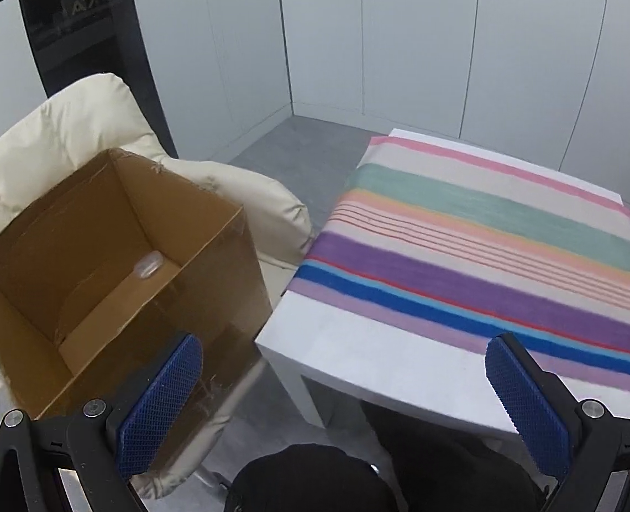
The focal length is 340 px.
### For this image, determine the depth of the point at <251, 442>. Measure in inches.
28.7 inches or so.

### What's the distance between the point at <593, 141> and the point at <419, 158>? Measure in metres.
Roughly 0.979 metres in a straight line.

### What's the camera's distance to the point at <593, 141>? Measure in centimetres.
94.1 centimetres or so.

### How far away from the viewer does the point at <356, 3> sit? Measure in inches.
Close to 43.7 inches.

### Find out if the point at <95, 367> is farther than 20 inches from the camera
No.

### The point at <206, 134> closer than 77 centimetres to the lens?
No.

